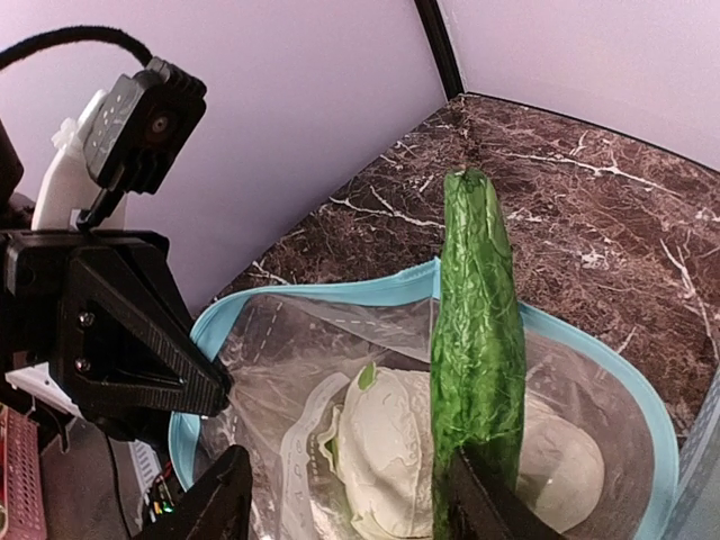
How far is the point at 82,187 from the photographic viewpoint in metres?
0.14

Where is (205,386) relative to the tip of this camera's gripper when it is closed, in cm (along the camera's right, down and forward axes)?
(-5.1, -1.1, 3.1)

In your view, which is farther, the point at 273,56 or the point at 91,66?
the point at 273,56

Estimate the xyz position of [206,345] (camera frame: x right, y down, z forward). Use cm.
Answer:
(-5.2, 2.8, 13.3)

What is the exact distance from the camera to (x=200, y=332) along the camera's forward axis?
0.13 meters

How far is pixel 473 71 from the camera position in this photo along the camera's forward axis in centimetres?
66.0

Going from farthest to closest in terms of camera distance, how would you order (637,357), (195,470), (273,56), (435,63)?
(435,63), (273,56), (637,357), (195,470)

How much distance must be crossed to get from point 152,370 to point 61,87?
45.8cm

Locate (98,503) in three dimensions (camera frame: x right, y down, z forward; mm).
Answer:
(-364, 336, 405)

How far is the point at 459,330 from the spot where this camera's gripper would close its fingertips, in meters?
0.05

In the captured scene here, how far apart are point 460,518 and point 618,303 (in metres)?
0.34

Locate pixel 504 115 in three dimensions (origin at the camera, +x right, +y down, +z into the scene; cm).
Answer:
(26.4, -26.5, 58.6)

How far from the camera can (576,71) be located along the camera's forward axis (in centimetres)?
47.6

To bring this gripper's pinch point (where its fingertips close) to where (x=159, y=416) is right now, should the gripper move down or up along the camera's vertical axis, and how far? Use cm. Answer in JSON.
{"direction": "down", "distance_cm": 12.1}

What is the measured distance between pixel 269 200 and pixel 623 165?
536 mm

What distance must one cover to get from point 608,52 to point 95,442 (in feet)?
3.21

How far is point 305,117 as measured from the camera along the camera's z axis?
0.58m

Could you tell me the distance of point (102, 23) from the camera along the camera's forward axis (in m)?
0.35

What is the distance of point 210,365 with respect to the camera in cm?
12.9

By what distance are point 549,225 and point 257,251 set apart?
446 mm

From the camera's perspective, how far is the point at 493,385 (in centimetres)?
8.9

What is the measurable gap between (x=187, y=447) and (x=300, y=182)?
539mm

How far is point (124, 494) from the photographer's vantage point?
401 millimetres

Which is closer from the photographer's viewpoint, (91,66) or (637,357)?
(637,357)

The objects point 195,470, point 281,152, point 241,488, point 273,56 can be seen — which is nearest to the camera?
point 241,488

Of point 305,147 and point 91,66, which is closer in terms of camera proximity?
point 91,66

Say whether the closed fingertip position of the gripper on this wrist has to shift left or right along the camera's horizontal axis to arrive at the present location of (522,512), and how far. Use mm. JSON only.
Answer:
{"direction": "right", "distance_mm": 33}
